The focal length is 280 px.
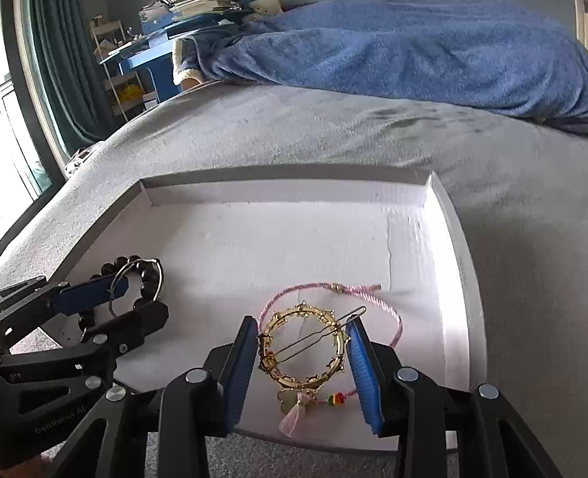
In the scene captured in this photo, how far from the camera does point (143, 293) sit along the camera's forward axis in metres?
0.17

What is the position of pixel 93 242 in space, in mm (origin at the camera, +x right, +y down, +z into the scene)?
(-189, 0, 209)

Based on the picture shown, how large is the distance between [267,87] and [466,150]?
61.9 cm

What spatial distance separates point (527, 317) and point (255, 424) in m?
0.18

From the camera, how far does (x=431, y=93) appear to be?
561 mm

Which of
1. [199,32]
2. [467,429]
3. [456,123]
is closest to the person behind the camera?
[467,429]

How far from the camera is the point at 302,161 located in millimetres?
311

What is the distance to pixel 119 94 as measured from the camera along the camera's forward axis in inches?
60.22

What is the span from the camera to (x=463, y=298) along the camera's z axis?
118mm

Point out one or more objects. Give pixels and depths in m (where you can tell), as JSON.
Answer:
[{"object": "thin silver bangle", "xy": [161, 277]}, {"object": "shallow white tray", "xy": [281, 194], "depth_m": 0.239}, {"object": "pink cord bracelet", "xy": [298, 288]}, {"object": "gold ring-shaped hair clip", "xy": [298, 382]}]

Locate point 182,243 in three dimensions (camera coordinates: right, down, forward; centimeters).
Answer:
(-9.6, 0.3, 22.4)

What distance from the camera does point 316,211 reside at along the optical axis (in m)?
0.23

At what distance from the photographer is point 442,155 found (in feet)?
0.97

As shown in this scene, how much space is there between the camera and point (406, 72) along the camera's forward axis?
22.42 inches

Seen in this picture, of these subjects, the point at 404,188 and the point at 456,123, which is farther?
the point at 456,123

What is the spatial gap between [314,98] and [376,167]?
442mm

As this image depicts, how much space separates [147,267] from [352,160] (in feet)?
0.78
